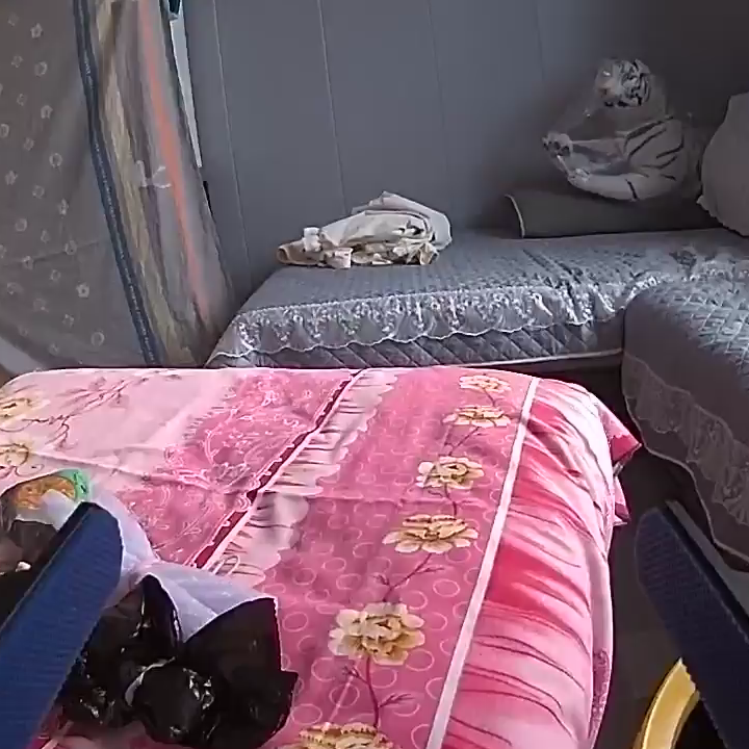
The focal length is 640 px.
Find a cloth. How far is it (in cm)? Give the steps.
Pixel: (390, 228)
Opposite edges: (304, 232), (449, 226)
Apparent span = √((449 - 304)² + (232 - 226)²) = 145 px
Actual span ≈ 44.6 cm
Distance from the camera = focal length · actual span / apparent span = 640 · 44.6 / 145 = 196.9 cm
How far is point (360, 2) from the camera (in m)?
2.12
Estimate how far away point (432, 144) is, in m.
2.26
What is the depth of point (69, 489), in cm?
39.5
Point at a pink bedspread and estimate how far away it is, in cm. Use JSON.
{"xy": [424, 523], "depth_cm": 39.2}
